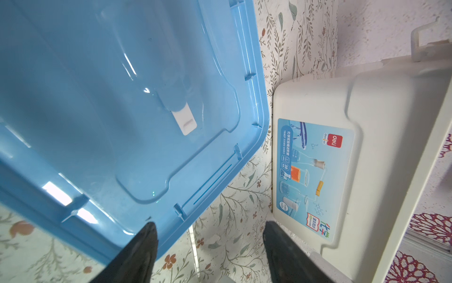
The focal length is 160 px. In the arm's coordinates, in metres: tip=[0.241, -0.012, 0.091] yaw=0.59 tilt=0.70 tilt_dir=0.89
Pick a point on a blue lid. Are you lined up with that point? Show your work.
Blue lid: pixel (134, 107)
Going straight down, the gripper lands at: (158, 176)
Gap right in the image ~ -0.014 m
Gap up in the image ~ 0.064 m
Image right, in the arm's axes = (cos(yaw), sin(yaw)) = (cos(0.59), sin(0.59)) = (0.831, 0.556)
Image up, in the arm's axes = (-sin(yaw), cos(yaw)) = (-0.556, 0.831)
Move = gap right * image right + gap up * image up = -0.014 * (0.831, 0.556) + 0.064 * (-0.556, 0.831) = (-0.047, 0.045) m
New position = tip + move = (0.241, -0.012) + (-0.047, 0.045) = (0.194, 0.033) m
Length of the move = sqrt((-0.047)**2 + 0.045**2) = 0.065 m
Lined up (within 0.02 m)? 0.065 >= 0.02, so no
